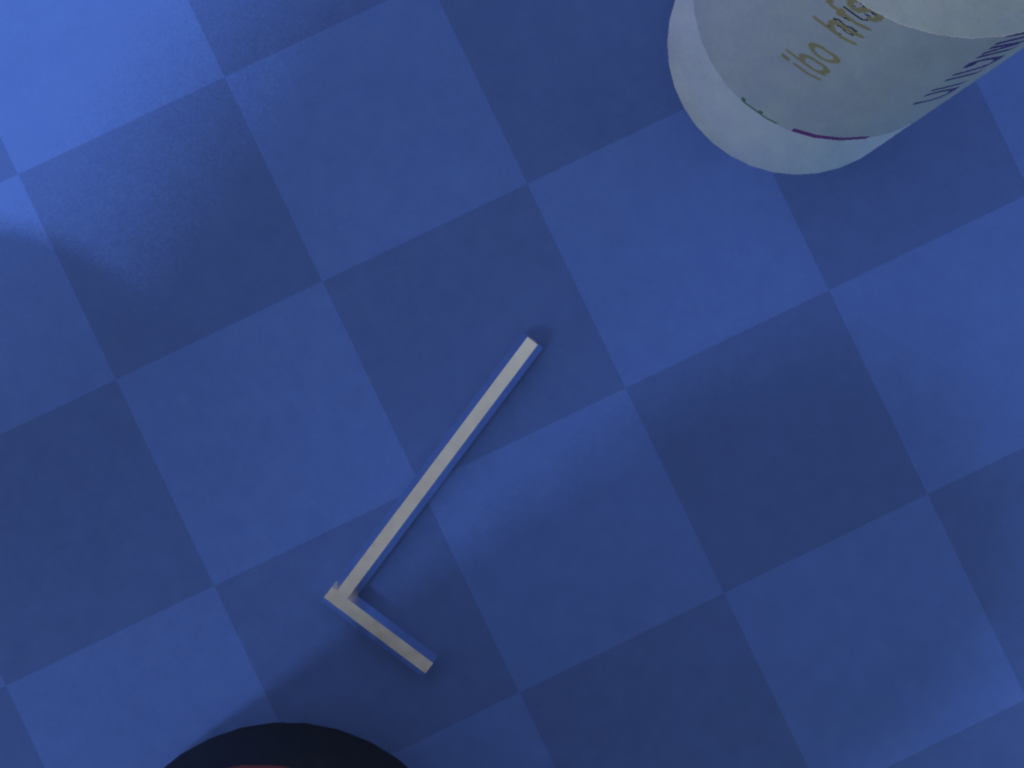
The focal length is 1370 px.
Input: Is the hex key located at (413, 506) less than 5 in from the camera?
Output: no
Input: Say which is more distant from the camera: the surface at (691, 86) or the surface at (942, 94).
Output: surface at (691, 86)
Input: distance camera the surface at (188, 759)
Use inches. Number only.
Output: 11.3
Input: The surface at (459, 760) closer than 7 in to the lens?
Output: no
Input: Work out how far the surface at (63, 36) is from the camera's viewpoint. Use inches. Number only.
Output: 12.3
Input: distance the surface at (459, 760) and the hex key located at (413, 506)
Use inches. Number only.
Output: 2.3
